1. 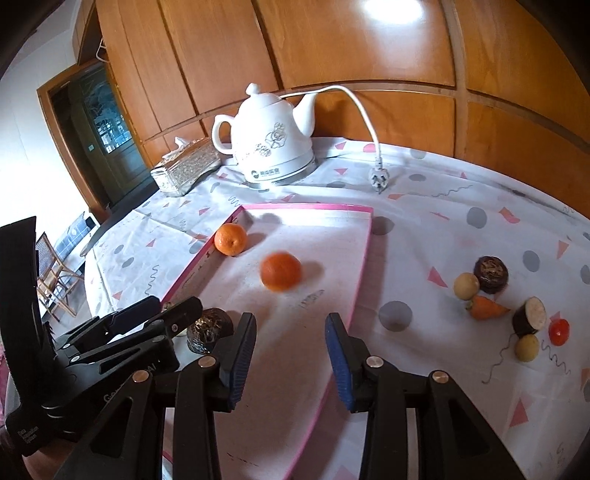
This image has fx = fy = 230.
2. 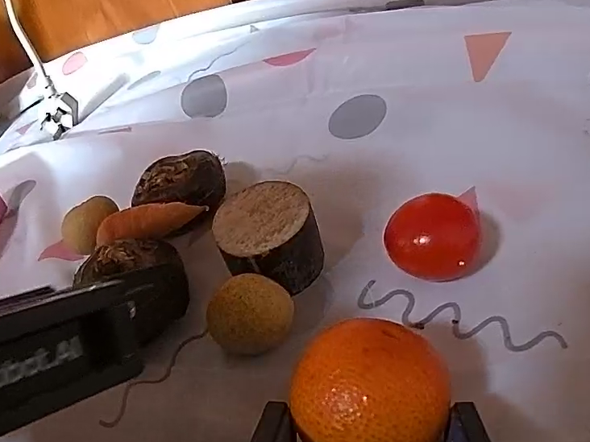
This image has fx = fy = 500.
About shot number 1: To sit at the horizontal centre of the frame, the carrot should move left.
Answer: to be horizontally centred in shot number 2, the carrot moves right.
